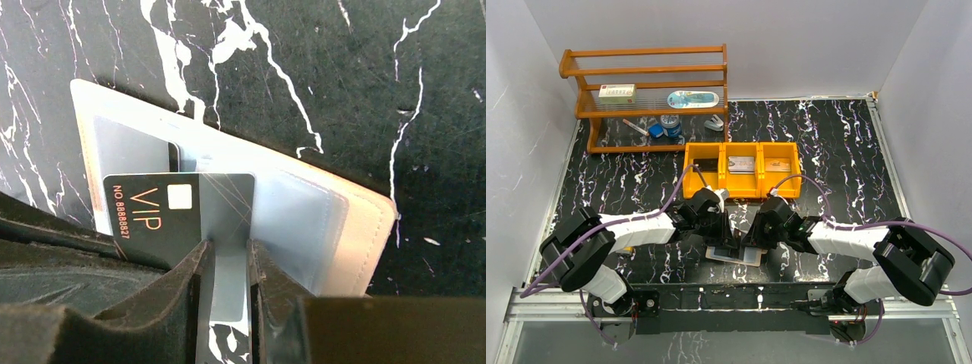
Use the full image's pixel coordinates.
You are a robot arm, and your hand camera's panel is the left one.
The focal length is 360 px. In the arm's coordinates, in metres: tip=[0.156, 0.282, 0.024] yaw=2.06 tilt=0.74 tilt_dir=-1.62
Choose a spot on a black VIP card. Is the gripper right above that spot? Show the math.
Black VIP card: at (160, 214)
Spot straight below the gripper: (232, 244)
Error right in the picture ≈ -0.023 m
Error up in the picture ≈ 0.014 m
Picture right, in the arm's axes = (cos(yaw), sin(yaw)) = (cos(2.06), sin(2.06)) = (-0.470, 0.883)
Picture up, in the arm's axes = (-sin(yaw), cos(yaw)) = (-0.883, -0.470)
Move = error right × picture right + error up × picture up = -0.023 × (-0.470, 0.883) + 0.014 × (-0.883, -0.470) = (-0.002, -0.027) m
New position = tip + move = (0.156, 0.282) + (-0.002, -0.027) = (0.154, 0.255) m
Length of the move = √((-0.002)² + (-0.027)²) = 0.027 m
Lined up (within 0.02 m)? 0.027 ≥ 0.02, so no
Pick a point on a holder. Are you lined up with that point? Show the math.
Holder: at (364, 242)
Spot straight below the gripper: (232, 244)
Error right in the picture ≈ 0.051 m
Error up in the picture ≈ 0.018 m
Picture right, in the arm's axes = (cos(yaw), sin(yaw)) = (cos(2.06), sin(2.06)) = (-0.470, 0.883)
Picture up, in the arm's axes = (-sin(yaw), cos(yaw)) = (-0.883, -0.470)
Move = error right × picture right + error up × picture up = 0.051 × (-0.470, 0.883) + 0.018 × (-0.883, -0.470) = (-0.040, 0.037) m
New position = tip + move = (0.156, 0.282) + (-0.040, 0.037) = (0.116, 0.319) m
Length of the move = √((-0.040)² + 0.037²) = 0.054 m
Lined up (within 0.02 m)? 0.054 ≥ 0.02, so no
